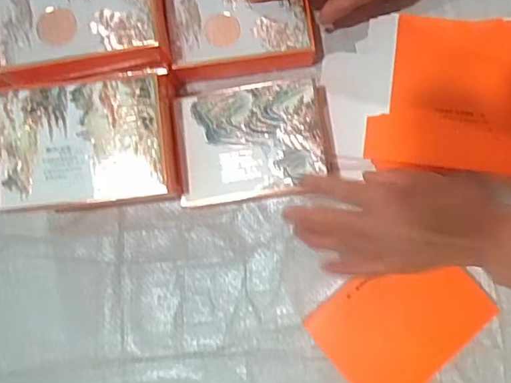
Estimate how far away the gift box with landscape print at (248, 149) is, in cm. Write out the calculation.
Endpoints: (181, 151), (331, 126)
Real span: about 13.7 cm
Span in pixels = sqrt((331 - 181)^2 + (151 - 126)^2) = 152 px
Focal length: about 530 px
Distance = focal length * real span / span in pixels = 530 * 13.7 / 152 = 47.8 cm
